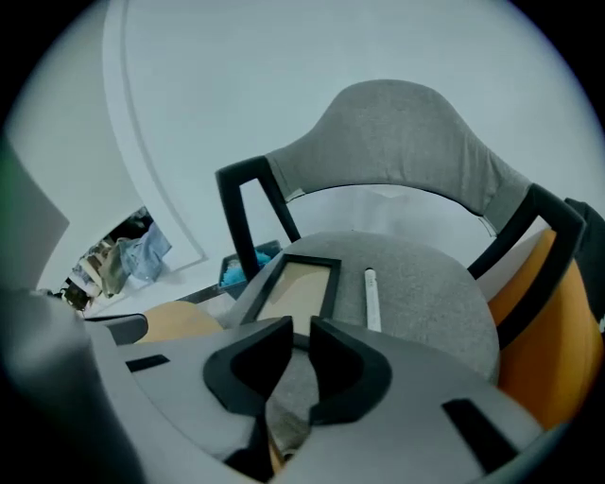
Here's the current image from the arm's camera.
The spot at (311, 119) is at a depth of 49 cm.
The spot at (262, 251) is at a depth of 60 cm.
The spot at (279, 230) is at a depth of 72 cm.
